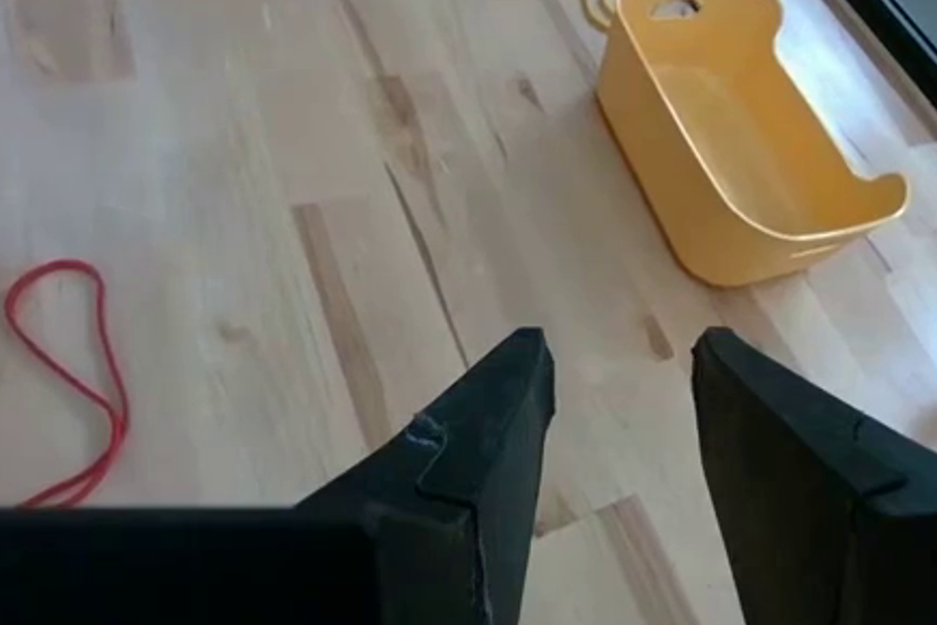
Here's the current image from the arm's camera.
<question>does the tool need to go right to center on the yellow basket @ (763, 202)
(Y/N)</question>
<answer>Y</answer>
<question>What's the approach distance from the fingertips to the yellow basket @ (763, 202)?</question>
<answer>about 248 millimetres</answer>
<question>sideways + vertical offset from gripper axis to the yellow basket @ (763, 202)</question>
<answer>90 millimetres right; 52 millimetres down</answer>
